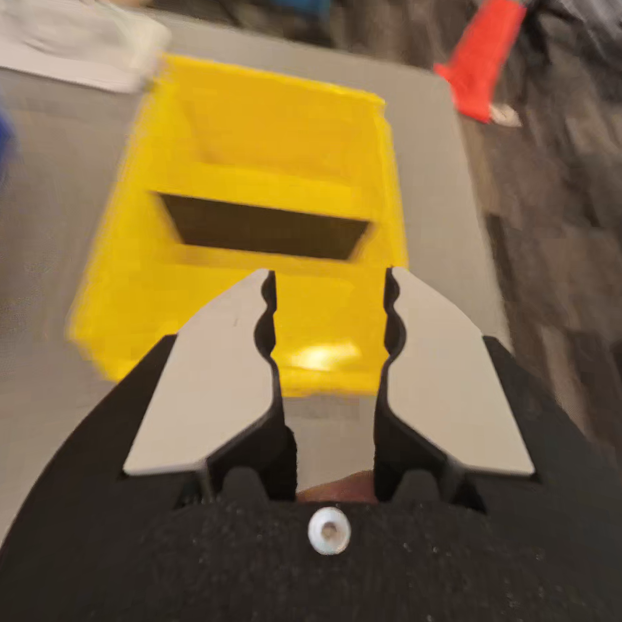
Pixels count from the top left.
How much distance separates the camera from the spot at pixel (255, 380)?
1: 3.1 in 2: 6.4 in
1
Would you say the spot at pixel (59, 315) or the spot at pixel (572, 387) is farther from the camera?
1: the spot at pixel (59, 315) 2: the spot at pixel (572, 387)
2
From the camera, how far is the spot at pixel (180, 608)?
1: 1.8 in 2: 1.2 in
1
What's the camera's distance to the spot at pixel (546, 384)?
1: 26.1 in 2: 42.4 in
2
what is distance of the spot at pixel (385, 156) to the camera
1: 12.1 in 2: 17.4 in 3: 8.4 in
1
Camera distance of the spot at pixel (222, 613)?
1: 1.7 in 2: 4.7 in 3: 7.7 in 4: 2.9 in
1
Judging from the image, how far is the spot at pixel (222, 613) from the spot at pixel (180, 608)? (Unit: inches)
0.2 in.
